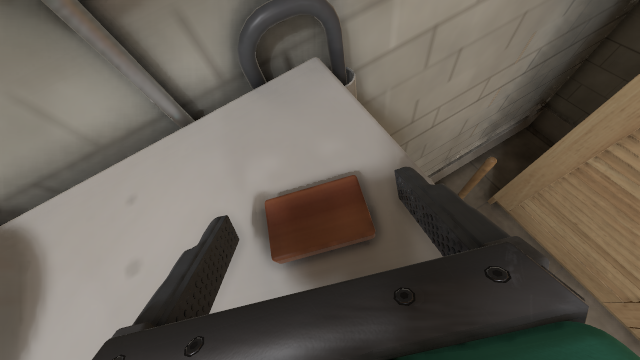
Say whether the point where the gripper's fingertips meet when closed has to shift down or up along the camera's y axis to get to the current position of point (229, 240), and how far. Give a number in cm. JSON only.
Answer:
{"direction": "down", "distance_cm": 1.9}

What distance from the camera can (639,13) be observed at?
659 millimetres

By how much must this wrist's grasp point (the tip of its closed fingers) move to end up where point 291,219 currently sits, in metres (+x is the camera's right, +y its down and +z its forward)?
(-0.015, 0.011, 0.014)

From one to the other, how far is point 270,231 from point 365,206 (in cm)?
6.6

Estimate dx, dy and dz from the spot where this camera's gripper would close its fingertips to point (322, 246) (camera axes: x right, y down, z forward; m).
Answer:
(0.006, 0.026, 0.003)

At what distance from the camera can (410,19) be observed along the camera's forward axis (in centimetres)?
32.5

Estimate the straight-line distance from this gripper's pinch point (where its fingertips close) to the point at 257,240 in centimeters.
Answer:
5.8

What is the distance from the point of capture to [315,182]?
19.3cm

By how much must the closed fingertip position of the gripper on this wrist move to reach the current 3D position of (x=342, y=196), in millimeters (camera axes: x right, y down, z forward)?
(19, -5, 14)

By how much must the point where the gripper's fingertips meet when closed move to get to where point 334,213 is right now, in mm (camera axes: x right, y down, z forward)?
(14, 6, 10)

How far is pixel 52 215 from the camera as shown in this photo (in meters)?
0.227

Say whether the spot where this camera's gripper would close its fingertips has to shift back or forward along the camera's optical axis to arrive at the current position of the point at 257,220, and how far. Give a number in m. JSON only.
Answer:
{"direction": "forward", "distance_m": 0.035}

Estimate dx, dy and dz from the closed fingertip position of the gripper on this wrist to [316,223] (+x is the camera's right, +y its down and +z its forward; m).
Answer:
(0.002, 0.013, 0.009)

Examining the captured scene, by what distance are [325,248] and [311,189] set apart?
0.137 ft

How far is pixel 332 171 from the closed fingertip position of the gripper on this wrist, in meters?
0.050

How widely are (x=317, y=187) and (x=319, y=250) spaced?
0.142 feet

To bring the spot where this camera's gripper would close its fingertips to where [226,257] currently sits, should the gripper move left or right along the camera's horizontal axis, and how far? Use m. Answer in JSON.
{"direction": "left", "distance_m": 0.048}

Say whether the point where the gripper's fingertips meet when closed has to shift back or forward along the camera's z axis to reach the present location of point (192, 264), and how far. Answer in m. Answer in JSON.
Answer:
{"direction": "back", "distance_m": 0.040}

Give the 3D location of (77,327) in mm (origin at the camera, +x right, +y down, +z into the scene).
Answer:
(-175, 107, 176)

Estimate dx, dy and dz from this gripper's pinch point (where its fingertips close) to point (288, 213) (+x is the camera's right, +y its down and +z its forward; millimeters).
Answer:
(-18, 7, 16)
